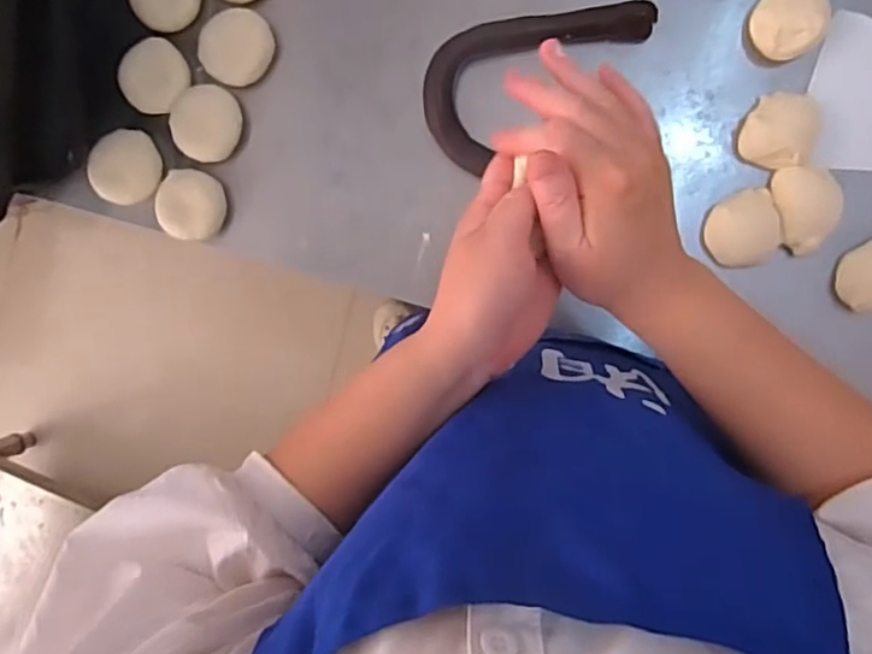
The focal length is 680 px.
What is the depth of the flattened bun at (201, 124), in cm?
64.7
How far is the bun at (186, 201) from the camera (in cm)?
65.4
